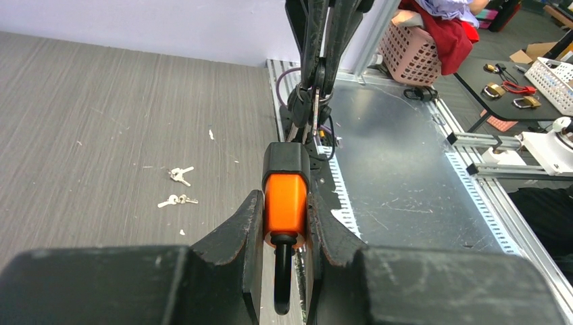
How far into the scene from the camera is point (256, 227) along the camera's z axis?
98 mm

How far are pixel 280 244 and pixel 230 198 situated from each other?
17.72 inches

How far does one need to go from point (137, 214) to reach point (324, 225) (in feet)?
1.576

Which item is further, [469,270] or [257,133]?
[257,133]

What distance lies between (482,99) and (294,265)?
3.331ft

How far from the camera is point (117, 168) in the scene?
21.22 inches

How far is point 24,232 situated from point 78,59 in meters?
0.449

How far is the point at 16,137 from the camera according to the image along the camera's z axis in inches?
20.82

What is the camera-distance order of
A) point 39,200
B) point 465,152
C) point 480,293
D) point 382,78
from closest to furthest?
point 480,293, point 39,200, point 465,152, point 382,78

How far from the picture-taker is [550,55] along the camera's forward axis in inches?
105.01

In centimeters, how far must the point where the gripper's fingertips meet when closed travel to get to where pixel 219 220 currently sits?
39.9

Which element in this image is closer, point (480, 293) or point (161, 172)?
point (480, 293)

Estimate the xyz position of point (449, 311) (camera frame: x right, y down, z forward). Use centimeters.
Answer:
(1.7, 1.5, 3.0)

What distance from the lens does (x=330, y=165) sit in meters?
0.668

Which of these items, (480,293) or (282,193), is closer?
(480,293)

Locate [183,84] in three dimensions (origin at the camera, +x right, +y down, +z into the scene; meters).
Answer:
(-0.255, -0.197, 0.723)

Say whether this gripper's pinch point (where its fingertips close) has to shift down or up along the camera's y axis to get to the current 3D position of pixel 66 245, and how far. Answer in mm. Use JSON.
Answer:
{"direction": "down", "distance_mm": 105}

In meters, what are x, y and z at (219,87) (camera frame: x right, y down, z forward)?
(-0.172, -0.197, 0.751)

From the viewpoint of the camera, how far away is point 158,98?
674mm

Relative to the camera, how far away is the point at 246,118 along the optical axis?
0.701m

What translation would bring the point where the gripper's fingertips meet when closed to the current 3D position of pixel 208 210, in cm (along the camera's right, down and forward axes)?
(-13.9, 6.6, 38.0)

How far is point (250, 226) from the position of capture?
97 mm

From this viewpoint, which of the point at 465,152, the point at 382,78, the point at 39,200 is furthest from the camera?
the point at 382,78

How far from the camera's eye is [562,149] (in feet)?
2.650

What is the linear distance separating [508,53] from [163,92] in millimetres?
4196

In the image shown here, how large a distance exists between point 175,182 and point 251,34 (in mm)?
476

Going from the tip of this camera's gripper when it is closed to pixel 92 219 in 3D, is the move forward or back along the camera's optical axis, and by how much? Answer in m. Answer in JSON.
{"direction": "forward", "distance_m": 0.322}
